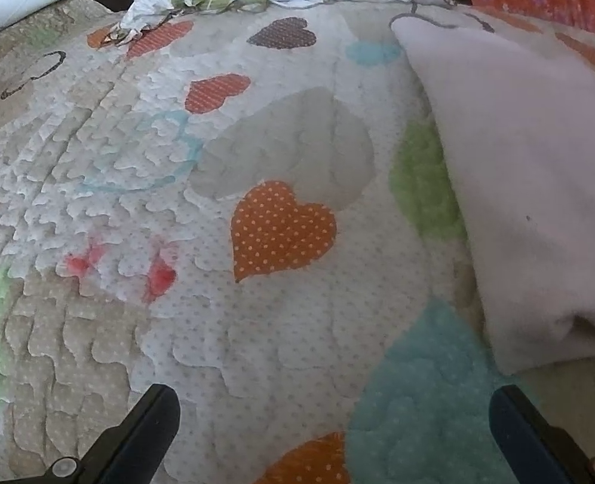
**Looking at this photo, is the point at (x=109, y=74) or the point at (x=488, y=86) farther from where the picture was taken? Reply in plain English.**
Probably the point at (x=109, y=74).

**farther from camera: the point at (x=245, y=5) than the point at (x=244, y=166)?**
yes

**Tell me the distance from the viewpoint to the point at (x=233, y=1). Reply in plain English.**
Around 38.5 cm.

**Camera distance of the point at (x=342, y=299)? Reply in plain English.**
15.5 cm.

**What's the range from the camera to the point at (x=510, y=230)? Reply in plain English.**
Its depth is about 11.8 cm.

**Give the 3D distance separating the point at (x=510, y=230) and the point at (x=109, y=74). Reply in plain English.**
Estimated: 39.8 cm.

